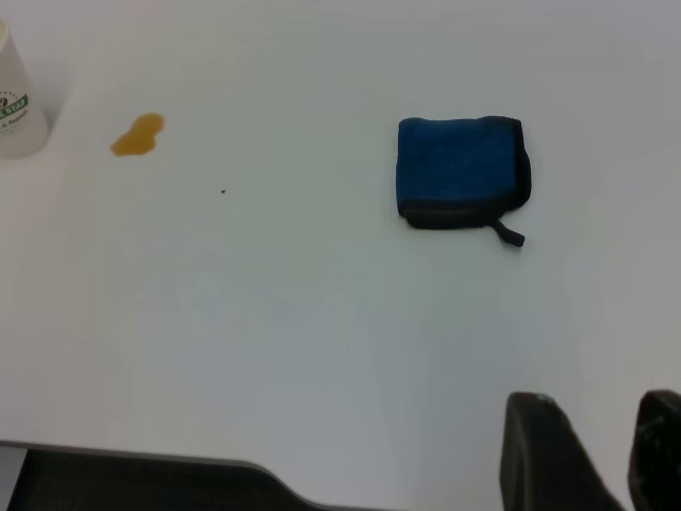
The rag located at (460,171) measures 11.6cm across.
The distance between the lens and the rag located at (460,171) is 57.6cm.
